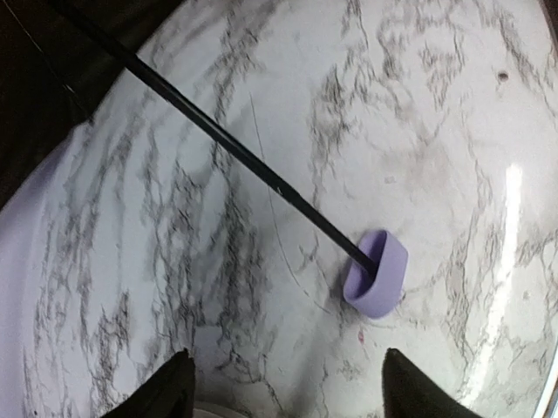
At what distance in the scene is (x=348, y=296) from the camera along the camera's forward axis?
164 mm

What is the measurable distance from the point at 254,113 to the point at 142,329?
0.796 feet

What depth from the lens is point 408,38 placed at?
8.68 inches

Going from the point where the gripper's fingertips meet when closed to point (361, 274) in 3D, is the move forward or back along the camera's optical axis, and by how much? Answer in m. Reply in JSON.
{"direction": "forward", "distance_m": 0.080}

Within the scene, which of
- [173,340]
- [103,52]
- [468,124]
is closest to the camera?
[468,124]

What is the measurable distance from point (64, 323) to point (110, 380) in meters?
0.135

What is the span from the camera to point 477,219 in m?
0.172

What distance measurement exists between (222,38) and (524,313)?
0.409 m

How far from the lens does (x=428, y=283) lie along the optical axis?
0.177 meters

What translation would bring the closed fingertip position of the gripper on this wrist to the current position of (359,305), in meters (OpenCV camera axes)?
(0.040, -0.004, 0.060)

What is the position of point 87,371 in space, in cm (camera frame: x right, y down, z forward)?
(-25.8, 20.6, 28.9)

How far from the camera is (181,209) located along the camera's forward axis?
272 mm

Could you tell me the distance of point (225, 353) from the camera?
0.727 feet

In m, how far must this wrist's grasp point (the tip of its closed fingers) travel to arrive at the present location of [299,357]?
0.118

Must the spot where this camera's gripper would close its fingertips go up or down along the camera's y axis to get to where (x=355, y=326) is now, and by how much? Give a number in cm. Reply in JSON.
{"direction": "down", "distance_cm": 2.4}

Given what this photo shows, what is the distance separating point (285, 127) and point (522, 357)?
0.259 m

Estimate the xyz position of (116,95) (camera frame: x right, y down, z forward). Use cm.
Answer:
(-26.7, -19.0, 38.9)

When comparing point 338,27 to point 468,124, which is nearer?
point 468,124

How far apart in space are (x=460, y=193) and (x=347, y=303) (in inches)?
4.38

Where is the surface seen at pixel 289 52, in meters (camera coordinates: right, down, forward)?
(0.006, -0.164, 0.268)

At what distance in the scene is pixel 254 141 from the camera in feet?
0.841

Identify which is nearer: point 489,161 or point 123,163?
point 489,161

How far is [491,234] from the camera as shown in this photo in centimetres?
16.6

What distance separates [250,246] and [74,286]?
0.947 feet

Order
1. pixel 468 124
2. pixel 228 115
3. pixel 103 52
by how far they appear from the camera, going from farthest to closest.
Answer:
1. pixel 103 52
2. pixel 228 115
3. pixel 468 124

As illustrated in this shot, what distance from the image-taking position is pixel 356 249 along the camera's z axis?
0.162 metres

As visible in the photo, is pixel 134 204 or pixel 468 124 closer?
pixel 468 124
